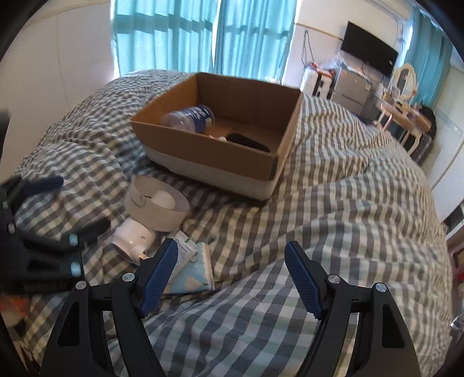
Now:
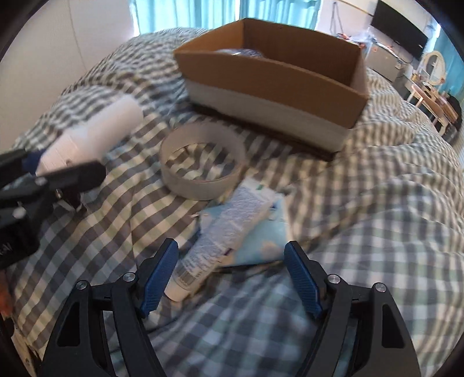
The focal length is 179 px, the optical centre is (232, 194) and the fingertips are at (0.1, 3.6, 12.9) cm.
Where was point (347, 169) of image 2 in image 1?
[274, 214]
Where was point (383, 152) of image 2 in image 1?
[316, 192]
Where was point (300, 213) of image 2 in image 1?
[222, 255]
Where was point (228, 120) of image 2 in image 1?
[177, 177]
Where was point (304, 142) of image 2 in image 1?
[237, 193]
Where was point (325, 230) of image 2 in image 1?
[244, 268]
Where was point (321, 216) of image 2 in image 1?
[243, 257]
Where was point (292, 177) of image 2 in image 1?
[221, 226]
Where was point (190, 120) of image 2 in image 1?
[148, 177]
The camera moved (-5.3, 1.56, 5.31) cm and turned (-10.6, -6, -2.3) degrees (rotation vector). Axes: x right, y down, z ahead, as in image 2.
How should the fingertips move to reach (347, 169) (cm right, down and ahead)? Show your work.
In image 1: (274, 214)
Lens distortion: too large to triangulate
Depth by eye ≈ 17.1 cm
Right of the camera ≈ 13.0 cm
Down from the camera ≈ -2.9 cm
From the fingertips = (right, down, depth) - fingertips = (13.0, -2.9, 17.1) - (0.1, 3.6, 12.9) = (12.9, -6.5, 4.2) cm
If I closed now, would that point be between the fingertips? no
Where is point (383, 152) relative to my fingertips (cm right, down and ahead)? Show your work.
In image 1: (316, 192)
Lens distortion: too large to triangulate
Depth by eye ≈ 16.6 cm
Right of the camera ≈ 19.7 cm
Down from the camera ≈ -5.5 cm
From the fingertips = (right, down, depth) - fingertips = (19.7, -5.5, 16.6) - (0.1, 3.6, 12.9) = (19.6, -9.1, 3.7) cm
If I closed now, would that point be between the fingertips? no
